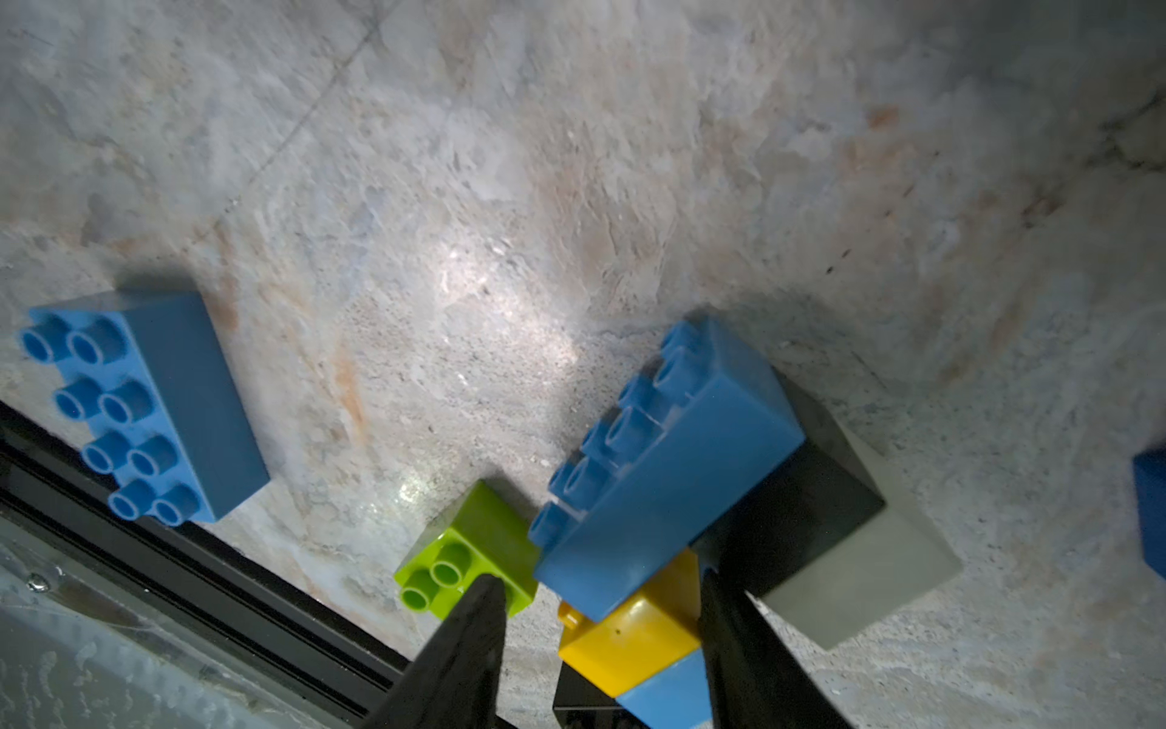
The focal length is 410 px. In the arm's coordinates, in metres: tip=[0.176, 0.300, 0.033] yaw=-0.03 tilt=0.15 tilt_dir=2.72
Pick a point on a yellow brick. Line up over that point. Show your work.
Yellow brick: pixel (631, 631)
Where the gripper would land: (599, 574)
Gap right in the picture ≈ 0.008 m
Gap up in the picture ≈ -0.015 m
Picture right, in the arm's axes = (cos(yaw), sin(yaw)) = (cos(-0.03), sin(-0.03)) = (1.000, -0.030)
Picture up, in the arm's axes = (-sin(yaw), cos(yaw)) = (0.030, 1.000)
Move = gap right × picture right + gap up × picture up = 0.008 × (1.000, -0.030) + (-0.015) × (0.030, 1.000) = (0.008, -0.015) m
New position = tip + move = (0.176, 0.300) + (0.008, -0.015) = (0.184, 0.285) m
Length of the move = √(0.008² + (-0.015)²) = 0.017 m
Lined up to begin with (within 0.02 m)? 0.017 < 0.02, so yes
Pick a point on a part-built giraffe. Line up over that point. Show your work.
Part-built giraffe: pixel (668, 480)
Where the gripper would land: (599, 574)
Gap right in the picture ≈ 0.014 m
Gap up in the picture ≈ 0.029 m
Picture right, in the arm's axes = (cos(yaw), sin(yaw)) = (cos(-0.03), sin(-0.03)) = (1.000, -0.030)
Picture up, in the arm's axes = (-sin(yaw), cos(yaw)) = (0.030, 1.000)
Move = gap right × picture right + gap up × picture up = 0.014 × (1.000, -0.030) + 0.029 × (0.030, 1.000) = (0.015, 0.029) m
New position = tip + move = (0.176, 0.300) + (0.015, 0.029) = (0.191, 0.329) m
Length of the move = √(0.015² + 0.029²) = 0.033 m
Lined up to begin with (within 0.02 m)? 0.033 ≥ 0.02, so no
